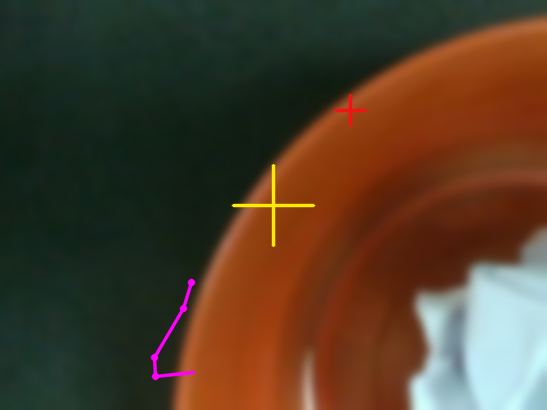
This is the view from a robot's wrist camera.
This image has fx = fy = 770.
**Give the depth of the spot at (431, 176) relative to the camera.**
About 5.9in

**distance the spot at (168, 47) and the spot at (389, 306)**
About 2.7in

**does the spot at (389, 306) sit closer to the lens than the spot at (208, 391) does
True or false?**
False

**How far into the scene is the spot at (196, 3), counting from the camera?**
About 6.3in

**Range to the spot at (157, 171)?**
About 6.2in

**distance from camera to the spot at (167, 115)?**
About 6.3in

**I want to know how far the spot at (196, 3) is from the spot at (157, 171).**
About 1.4in

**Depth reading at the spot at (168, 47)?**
About 6.3in

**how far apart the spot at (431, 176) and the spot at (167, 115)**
About 2.2in

